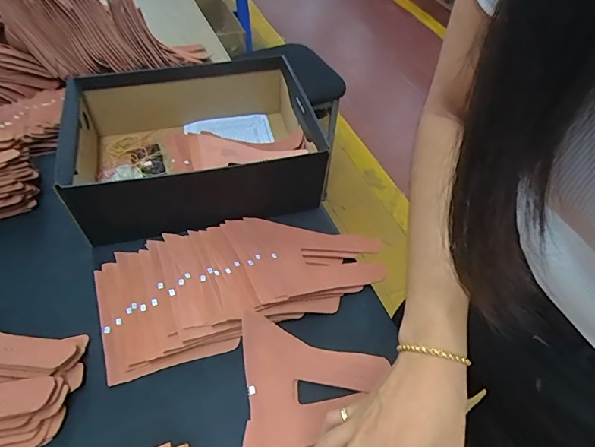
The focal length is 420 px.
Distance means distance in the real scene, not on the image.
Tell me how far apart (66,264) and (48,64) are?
1.397ft

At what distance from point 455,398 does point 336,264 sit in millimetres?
286

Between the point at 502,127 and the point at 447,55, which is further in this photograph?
the point at 447,55

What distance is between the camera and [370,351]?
1.621 ft

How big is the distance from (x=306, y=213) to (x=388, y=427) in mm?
375

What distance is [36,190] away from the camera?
1.962ft

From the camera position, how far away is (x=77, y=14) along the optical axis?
0.823m

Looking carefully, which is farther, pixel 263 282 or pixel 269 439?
pixel 263 282

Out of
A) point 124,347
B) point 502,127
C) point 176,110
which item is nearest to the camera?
point 502,127

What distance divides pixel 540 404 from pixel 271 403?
25.6 centimetres

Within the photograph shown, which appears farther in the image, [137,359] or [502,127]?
[137,359]

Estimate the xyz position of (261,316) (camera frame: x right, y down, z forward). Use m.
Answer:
(-0.042, 0.107, 0.489)

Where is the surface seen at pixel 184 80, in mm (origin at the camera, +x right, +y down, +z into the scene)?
(-180, -228, 673)

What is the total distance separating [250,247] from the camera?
0.549 meters

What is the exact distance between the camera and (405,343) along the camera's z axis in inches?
12.89

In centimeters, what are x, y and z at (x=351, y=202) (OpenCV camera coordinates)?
(22.0, -8.5, 171.3)

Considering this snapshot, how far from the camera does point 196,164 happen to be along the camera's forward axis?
2.086ft

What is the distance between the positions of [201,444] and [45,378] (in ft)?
0.556

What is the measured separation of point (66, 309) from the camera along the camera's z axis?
55.1cm

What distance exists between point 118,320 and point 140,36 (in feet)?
1.960

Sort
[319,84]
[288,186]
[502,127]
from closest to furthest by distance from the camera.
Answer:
[502,127]
[288,186]
[319,84]

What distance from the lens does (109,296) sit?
514 mm

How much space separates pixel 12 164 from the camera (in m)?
0.566
